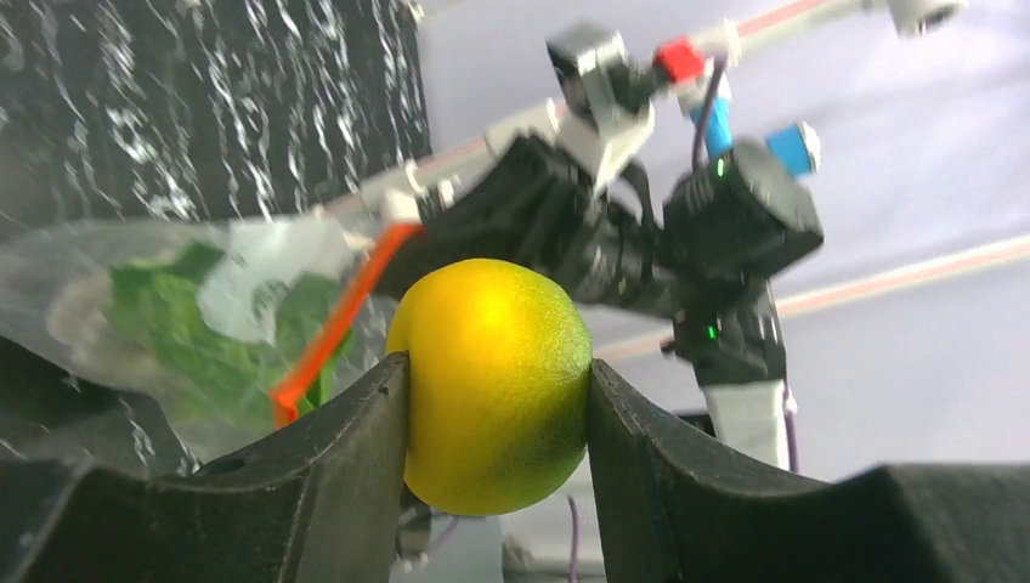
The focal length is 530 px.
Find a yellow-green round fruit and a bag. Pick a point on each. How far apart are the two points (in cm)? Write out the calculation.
Yellow-green round fruit: pixel (487, 328), depth ≈ 12.9 cm
Bag: pixel (112, 324), depth ≈ 30.7 cm
Gap in the image plane ≈ 22.9 cm
Depth gap = 30.7 - 12.9 = 17.8 cm
Distance = √(gap in the image plane² + depth gap²) = √(22.9² + 17.8²) = 29.0 cm
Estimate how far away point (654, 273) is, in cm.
29.9
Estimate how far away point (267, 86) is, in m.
0.593
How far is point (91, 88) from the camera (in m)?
0.416
